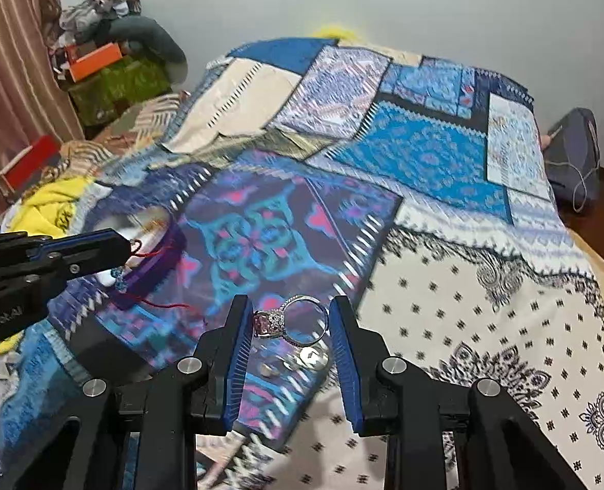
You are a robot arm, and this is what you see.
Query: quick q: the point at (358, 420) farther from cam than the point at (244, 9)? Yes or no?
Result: no
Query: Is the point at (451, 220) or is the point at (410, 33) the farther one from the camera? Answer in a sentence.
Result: Between the point at (451, 220) and the point at (410, 33), the more distant from the lens is the point at (410, 33).
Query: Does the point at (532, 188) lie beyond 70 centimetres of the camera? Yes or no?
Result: no
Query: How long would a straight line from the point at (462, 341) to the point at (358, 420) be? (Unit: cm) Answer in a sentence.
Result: Measured in 3D, the distance from the point at (462, 341) to the point at (358, 420) is 18.0 centimetres.
